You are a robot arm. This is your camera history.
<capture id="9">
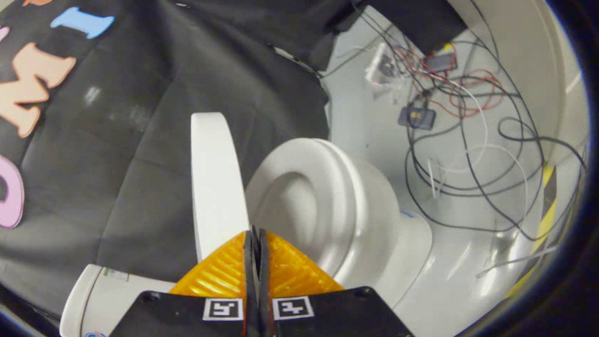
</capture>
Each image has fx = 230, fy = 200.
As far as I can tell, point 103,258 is 0.443 m from the camera.
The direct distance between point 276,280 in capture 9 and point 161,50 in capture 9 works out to 0.952 m.
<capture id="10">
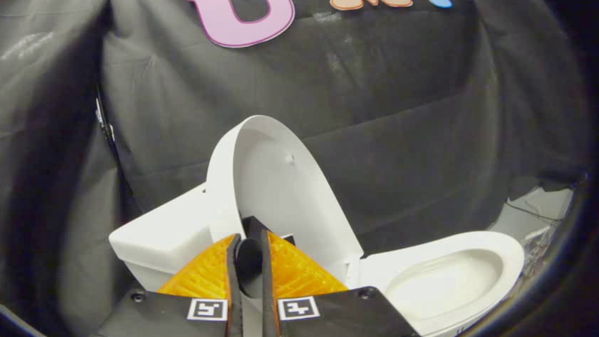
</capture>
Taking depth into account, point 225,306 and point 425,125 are 0.740 m apart.
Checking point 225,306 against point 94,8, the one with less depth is point 225,306.
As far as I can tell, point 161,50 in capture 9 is 0.662 m from the camera.
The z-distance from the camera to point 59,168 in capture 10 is 0.299 m.
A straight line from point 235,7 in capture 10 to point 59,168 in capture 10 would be 0.647 m long.
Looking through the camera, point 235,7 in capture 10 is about 0.461 m away.
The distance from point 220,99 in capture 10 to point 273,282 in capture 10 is 0.542 m.
